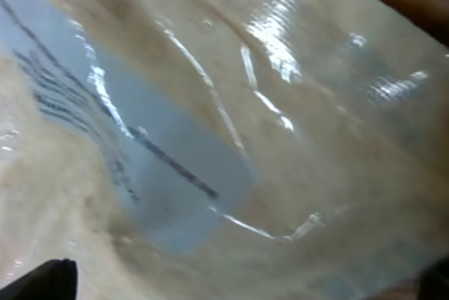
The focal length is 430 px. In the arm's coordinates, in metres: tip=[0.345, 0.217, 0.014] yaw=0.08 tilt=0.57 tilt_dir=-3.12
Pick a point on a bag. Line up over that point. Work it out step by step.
Bag: pixel (161, 114)
Spot straight below the gripper: (257, 271)
Gap right in the picture ~ -0.016 m
Gap up in the picture ~ 0.039 m
Picture right, in the arm's axes = (cos(yaw), sin(yaw)) = (cos(0.08), sin(0.08)) = (0.997, 0.080)
Picture up, in the arm's axes = (-sin(yaw), cos(yaw)) = (-0.080, 0.997)
Move = gap right * picture right + gap up * picture up = -0.016 * (0.997, 0.080) + 0.039 * (-0.080, 0.997) = (-0.019, 0.038) m
Target = tip + move = (0.345, 0.217) + (-0.019, 0.038) = (0.326, 0.255) m
Distance to move = sqrt((-0.019)**2 + 0.038**2) = 0.042 m
Lined up before moving (within 0.02 m)? 0.042 >= 0.02, so no
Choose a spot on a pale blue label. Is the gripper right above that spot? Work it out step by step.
Pale blue label: pixel (183, 176)
Spot straight below the gripper: (257, 271)
Gap right in the picture ~ -0.013 m
Gap up in the picture ~ 0.025 m
Picture right, in the arm's axes = (cos(yaw), sin(yaw)) = (cos(0.08), sin(0.08)) = (0.997, 0.080)
Picture up, in the arm's axes = (-sin(yaw), cos(yaw)) = (-0.080, 0.997)
Move = gap right * picture right + gap up * picture up = -0.013 * (0.997, 0.080) + 0.025 * (-0.080, 0.997) = (-0.015, 0.024) m
Target = tip + move = (0.345, 0.217) + (-0.015, 0.024) = (0.330, 0.241) m
Distance to move = sqrt((-0.015)**2 + 0.024**2) = 0.028 m
Lined up (within 0.02 m)? 0.028 >= 0.02, so no
